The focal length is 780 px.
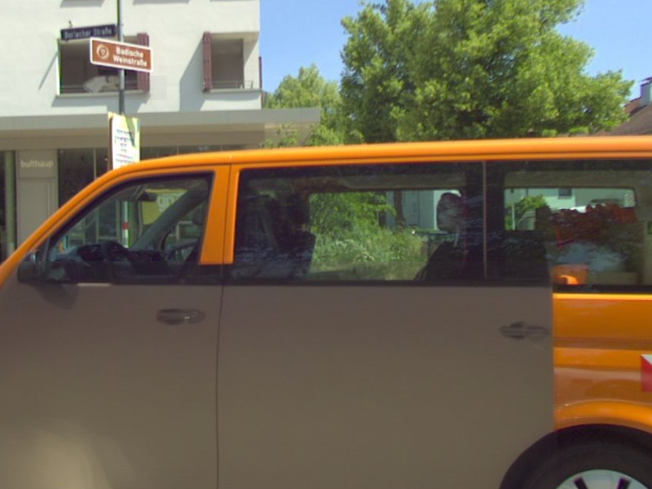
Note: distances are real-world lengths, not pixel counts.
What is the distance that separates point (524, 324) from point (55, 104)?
21.2m

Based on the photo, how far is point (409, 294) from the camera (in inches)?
137

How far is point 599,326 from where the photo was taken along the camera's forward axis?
336 cm

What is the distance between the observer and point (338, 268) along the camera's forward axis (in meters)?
3.71

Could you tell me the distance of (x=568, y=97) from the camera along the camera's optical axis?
2687 centimetres

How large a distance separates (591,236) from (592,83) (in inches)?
997

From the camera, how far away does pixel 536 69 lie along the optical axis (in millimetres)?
25761

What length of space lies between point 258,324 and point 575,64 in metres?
27.3

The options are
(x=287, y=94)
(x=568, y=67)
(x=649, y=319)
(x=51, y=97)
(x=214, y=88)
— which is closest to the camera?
(x=649, y=319)

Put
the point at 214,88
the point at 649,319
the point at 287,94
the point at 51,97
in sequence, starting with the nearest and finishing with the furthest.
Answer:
the point at 649,319
the point at 51,97
the point at 214,88
the point at 287,94

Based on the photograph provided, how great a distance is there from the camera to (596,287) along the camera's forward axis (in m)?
3.42

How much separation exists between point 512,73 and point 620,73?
3.50 meters

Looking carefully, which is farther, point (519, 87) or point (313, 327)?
point (519, 87)

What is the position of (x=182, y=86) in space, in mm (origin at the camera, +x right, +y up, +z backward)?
(-4242, 4581, -22709)

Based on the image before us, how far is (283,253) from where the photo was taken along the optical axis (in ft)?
12.6

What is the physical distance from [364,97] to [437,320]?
1379 inches

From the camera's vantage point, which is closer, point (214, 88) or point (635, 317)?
point (635, 317)

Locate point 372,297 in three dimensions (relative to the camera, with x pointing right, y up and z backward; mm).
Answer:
(191, -227, -3510)

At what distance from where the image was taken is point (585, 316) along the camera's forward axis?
11.0ft

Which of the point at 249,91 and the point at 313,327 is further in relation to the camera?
the point at 249,91

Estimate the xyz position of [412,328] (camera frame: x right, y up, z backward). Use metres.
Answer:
(0.35, -0.35, -3.46)

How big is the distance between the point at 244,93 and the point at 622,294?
2038 cm

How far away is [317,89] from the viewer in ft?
206
